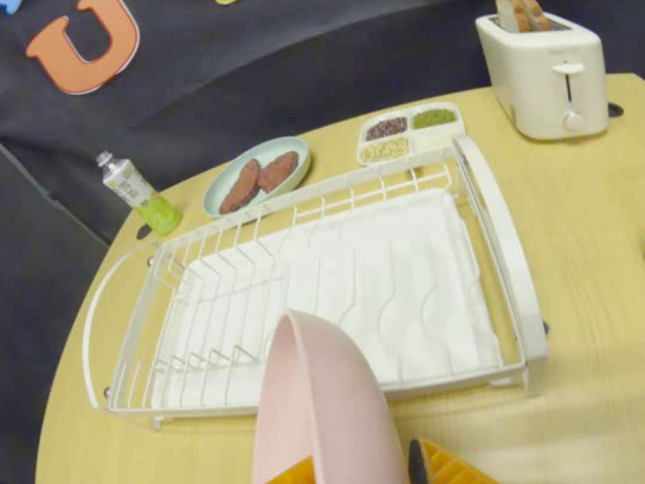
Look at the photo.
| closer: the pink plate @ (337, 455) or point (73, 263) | the pink plate @ (337, 455) |
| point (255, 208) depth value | 19 in |
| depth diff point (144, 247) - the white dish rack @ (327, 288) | 12 in |
